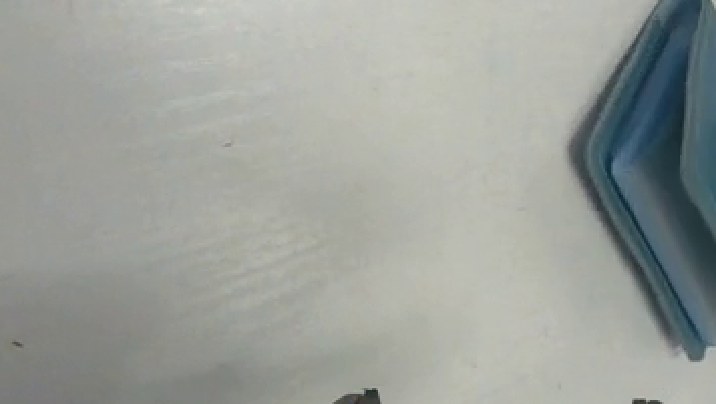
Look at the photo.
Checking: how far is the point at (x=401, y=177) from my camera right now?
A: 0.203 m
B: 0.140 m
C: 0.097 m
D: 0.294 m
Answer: A
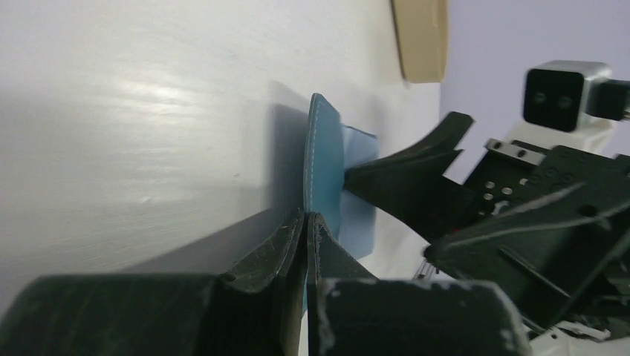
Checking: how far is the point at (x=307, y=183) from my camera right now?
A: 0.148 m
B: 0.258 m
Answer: A
